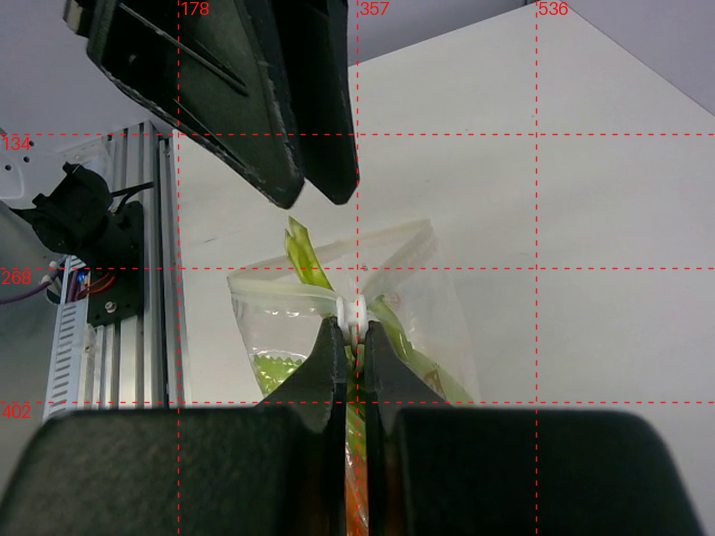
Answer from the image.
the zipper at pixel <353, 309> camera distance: 13.7 cm
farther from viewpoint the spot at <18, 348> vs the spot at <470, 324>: the spot at <18, 348>
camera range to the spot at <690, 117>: 55.1 cm
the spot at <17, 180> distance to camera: 43.2 cm
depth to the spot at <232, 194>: 62.6 cm
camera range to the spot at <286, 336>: 16.3 cm
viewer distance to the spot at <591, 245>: 47.5 cm
